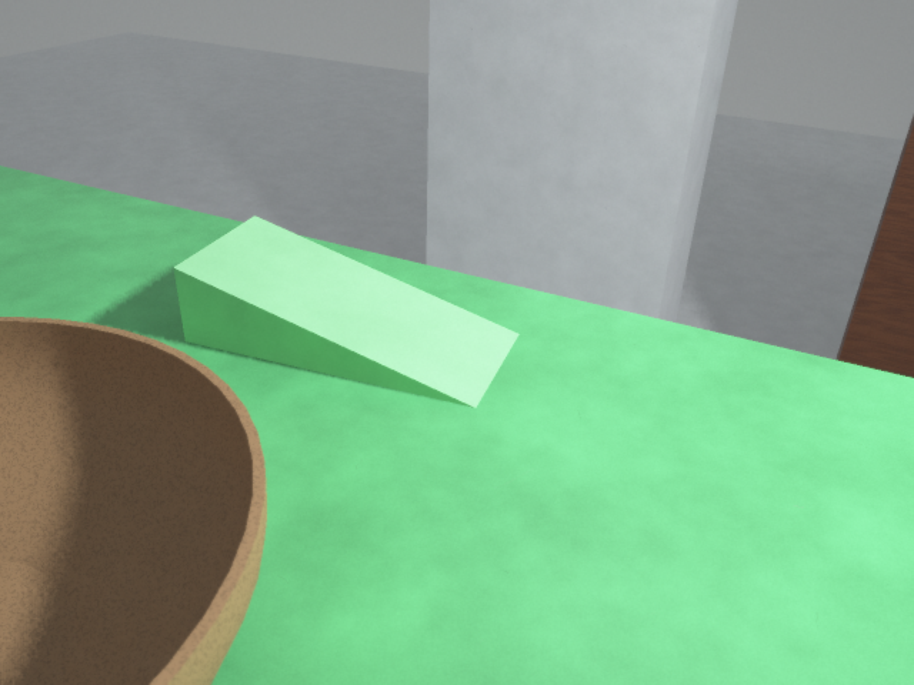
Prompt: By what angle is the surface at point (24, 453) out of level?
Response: 32 deg.

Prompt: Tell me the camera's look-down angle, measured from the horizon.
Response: 31 deg.

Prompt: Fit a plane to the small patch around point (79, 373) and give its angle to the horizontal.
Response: 69 deg.

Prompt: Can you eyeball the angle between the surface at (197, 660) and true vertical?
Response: 1 deg.

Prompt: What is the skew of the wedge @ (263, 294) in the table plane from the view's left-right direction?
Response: 20 deg.

